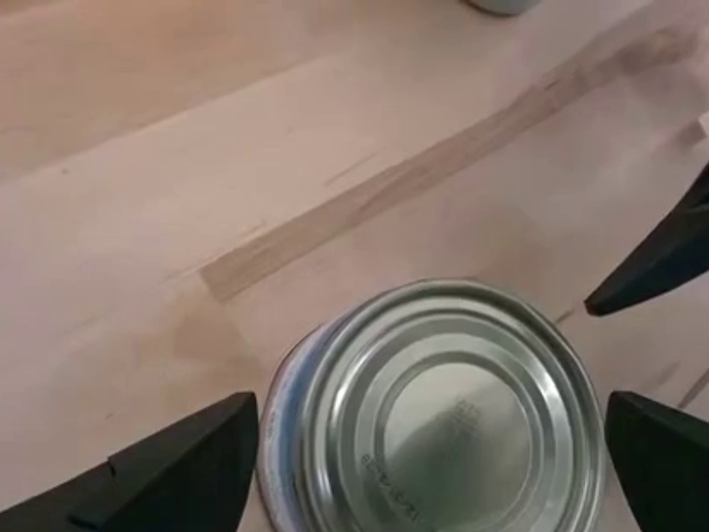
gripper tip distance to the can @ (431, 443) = 17 mm
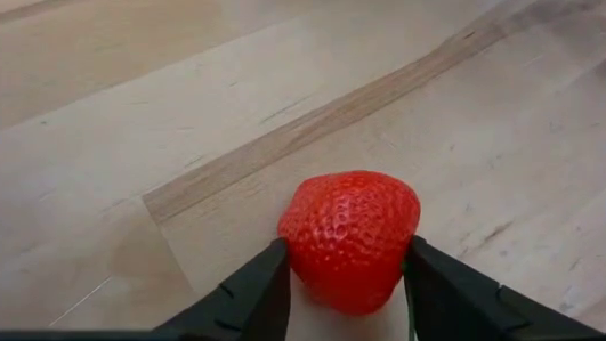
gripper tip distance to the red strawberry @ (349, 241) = 13 mm
